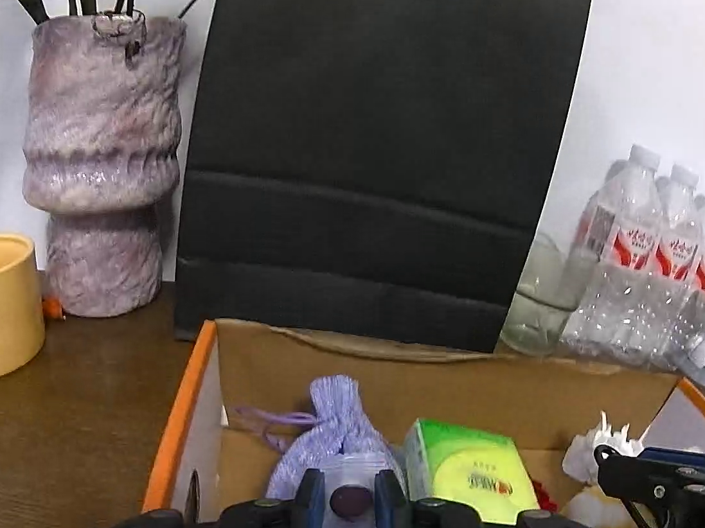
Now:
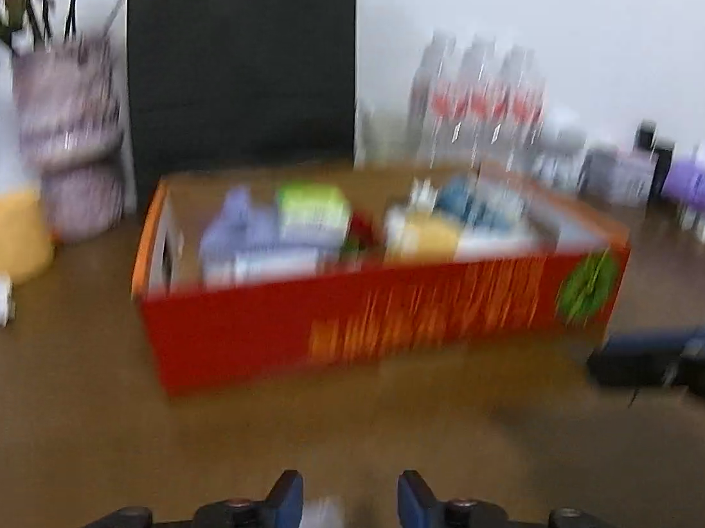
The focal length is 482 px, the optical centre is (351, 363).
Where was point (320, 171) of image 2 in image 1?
[466, 362]
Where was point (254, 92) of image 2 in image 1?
[390, 177]
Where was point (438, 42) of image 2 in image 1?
[635, 163]
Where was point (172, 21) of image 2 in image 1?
[286, 27]
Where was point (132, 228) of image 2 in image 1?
[160, 330]
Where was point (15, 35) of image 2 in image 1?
out of view
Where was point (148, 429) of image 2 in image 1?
out of view
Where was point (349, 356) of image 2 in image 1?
out of view
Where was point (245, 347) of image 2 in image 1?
out of view
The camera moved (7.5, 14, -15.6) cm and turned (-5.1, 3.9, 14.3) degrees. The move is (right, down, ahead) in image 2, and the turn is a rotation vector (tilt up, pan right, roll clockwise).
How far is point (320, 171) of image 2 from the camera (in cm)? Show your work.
Same point in image 1: (466, 362)
Lens distortion: too large to triangulate
Estimated depth ≈ 42.5 cm
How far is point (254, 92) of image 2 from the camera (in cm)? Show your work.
Same point in image 1: (390, 177)
Lens distortion: too large to triangulate
Estimated depth ≈ 45.3 cm
